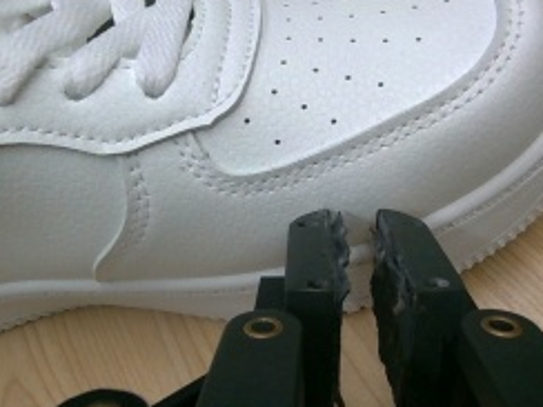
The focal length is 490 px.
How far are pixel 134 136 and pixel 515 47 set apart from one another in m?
0.09

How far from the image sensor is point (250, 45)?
0.11 m

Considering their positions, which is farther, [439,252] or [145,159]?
[145,159]

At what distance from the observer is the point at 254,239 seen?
10.7cm

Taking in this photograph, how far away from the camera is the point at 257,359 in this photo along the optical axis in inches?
2.41

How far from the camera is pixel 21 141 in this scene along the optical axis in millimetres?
117

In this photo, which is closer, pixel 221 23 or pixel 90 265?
pixel 221 23

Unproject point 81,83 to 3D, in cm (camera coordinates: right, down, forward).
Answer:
(-4.4, -2.8, 11.8)

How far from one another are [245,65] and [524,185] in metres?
0.07

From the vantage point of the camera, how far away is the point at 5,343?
17.3cm

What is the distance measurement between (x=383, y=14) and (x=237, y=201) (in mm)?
57

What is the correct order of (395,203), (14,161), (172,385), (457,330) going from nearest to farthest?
1. (457,330)
2. (395,203)
3. (14,161)
4. (172,385)

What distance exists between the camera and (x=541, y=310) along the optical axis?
11.8 centimetres

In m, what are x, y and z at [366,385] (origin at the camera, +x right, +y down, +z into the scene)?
(0.025, 0.048, 0.122)

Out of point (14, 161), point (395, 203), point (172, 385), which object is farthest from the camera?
point (172, 385)

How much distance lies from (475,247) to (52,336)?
0.454 ft

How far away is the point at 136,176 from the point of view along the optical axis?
0.12 meters

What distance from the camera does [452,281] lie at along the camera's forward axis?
71mm

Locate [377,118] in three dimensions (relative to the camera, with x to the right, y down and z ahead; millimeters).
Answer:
(21, -17, 95)

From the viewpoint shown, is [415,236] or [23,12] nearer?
[415,236]

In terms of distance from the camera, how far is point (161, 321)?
0.15 metres

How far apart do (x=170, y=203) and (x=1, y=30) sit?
0.193 ft

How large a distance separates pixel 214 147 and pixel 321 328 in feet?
0.19
